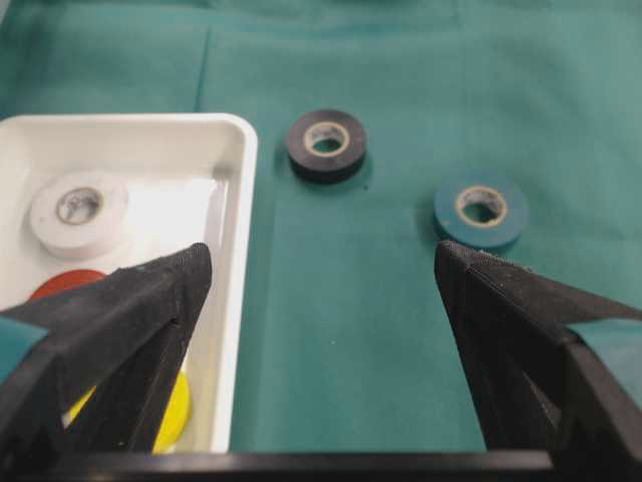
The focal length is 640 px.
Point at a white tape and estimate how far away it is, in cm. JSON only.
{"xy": [78, 211], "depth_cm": 52.0}
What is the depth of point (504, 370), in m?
0.13
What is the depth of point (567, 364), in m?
0.09
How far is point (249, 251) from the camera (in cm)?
49.4
